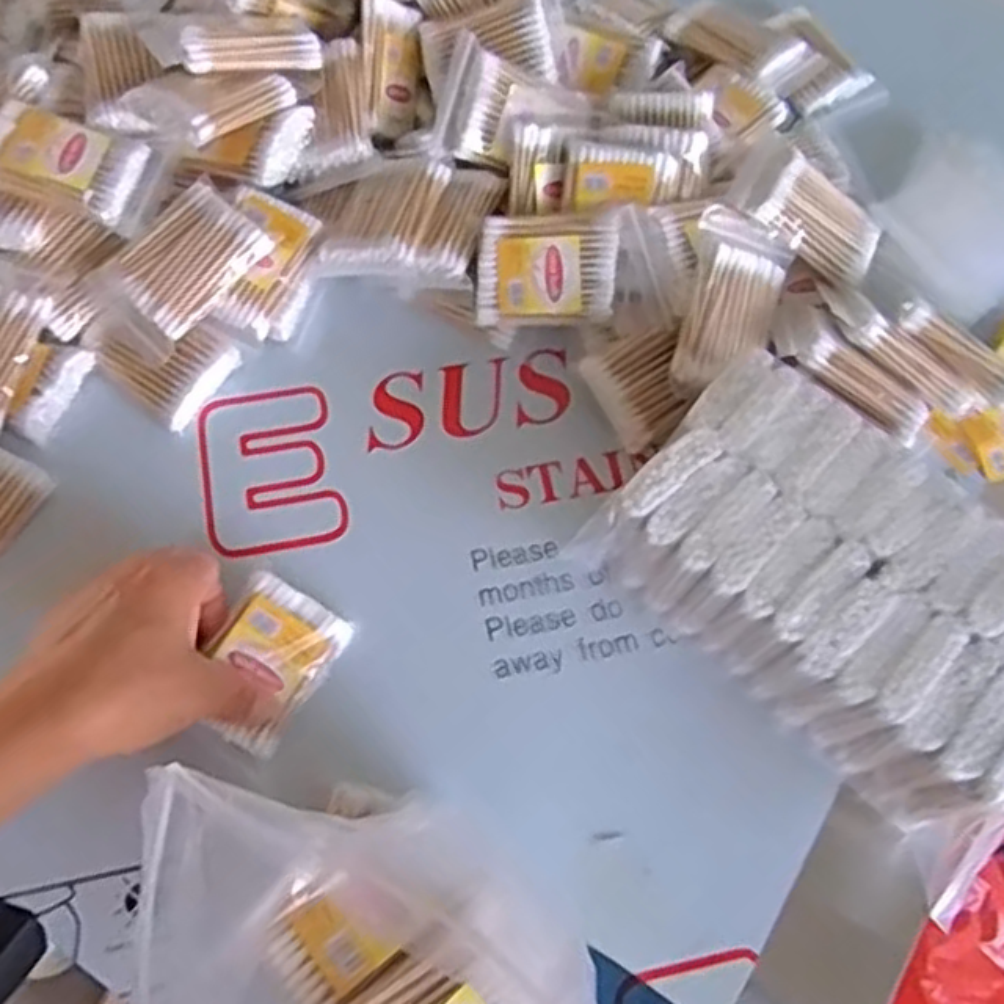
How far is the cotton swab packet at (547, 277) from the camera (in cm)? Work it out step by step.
Endpoints: (476, 268), (616, 268)
Actual size: about 7.7 cm
Apparent size = 616 - 476 = 140 px
Focal length: about 960 px
Distance = focal length * actual size / apparent size = 960 * 7.7 / 140 = 52.8 cm
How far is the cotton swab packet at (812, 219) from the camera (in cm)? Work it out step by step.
Endpoints: (741, 159), (872, 261)
Actual size: about 9.1 cm
Apparent size = sqrt((872 - 741)^2 + (261 - 159)^2) = 166 px
Distance = focal length * actual size / apparent size = 960 * 9.1 / 166 = 52.6 cm
